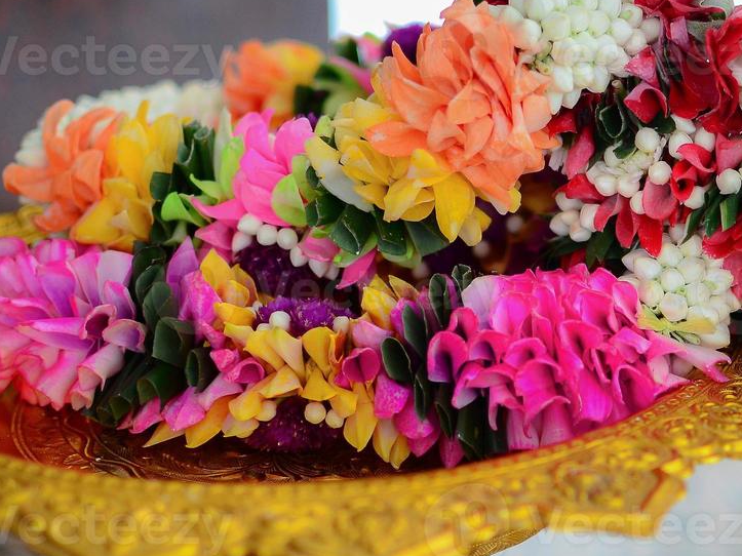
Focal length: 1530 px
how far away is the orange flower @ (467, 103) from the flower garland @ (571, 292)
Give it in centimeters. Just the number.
4.5
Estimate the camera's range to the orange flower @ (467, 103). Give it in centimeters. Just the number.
32.1
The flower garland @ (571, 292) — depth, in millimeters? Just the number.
323
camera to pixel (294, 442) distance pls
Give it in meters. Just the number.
0.339
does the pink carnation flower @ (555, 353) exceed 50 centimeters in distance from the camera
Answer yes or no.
No
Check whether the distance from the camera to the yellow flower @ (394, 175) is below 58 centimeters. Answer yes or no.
Yes
